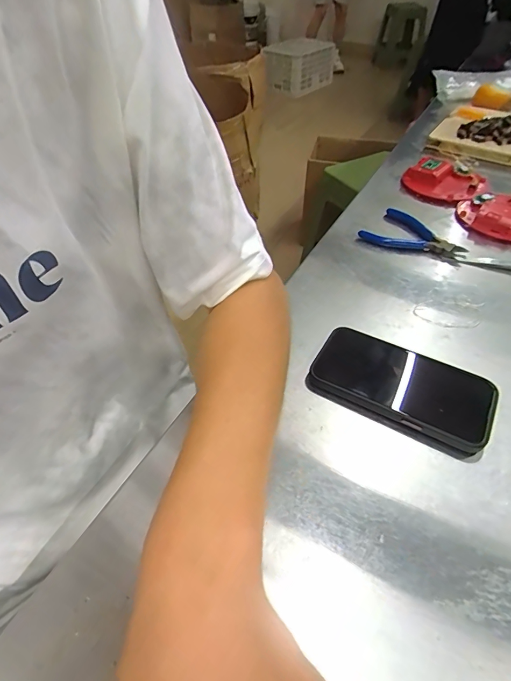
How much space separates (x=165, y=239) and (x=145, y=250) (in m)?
0.017

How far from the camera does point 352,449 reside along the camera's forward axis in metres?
0.312

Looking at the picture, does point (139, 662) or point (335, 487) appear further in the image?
point (335, 487)

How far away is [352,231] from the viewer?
51.5 cm

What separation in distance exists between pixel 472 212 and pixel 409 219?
3.26 inches

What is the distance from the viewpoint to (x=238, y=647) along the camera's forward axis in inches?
5.90

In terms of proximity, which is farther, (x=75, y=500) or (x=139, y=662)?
(x=75, y=500)

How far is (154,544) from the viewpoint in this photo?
18.1 cm

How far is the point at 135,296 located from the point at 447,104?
886 millimetres

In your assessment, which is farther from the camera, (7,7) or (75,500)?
(75,500)

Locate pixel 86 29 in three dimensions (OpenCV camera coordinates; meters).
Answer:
(-0.075, -0.139, 0.174)

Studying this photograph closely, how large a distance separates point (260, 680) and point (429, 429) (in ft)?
0.727

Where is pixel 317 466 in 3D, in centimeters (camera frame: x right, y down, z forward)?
(4.8, 9.9, 30.7)

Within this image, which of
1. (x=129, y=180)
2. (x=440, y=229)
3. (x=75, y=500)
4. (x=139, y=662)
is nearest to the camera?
(x=139, y=662)

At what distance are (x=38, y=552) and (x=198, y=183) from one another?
1.002 feet

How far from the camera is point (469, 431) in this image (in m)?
0.304

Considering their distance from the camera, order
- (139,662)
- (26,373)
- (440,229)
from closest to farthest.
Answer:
(139,662) → (26,373) → (440,229)

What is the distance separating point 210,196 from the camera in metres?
0.257

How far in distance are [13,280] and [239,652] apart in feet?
0.653

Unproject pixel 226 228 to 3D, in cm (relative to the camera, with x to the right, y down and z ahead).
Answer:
(-2.0, -7.8, 27.2)

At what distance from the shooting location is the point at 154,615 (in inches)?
6.31

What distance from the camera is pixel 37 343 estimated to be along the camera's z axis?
247 mm

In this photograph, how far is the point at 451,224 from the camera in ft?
1.722
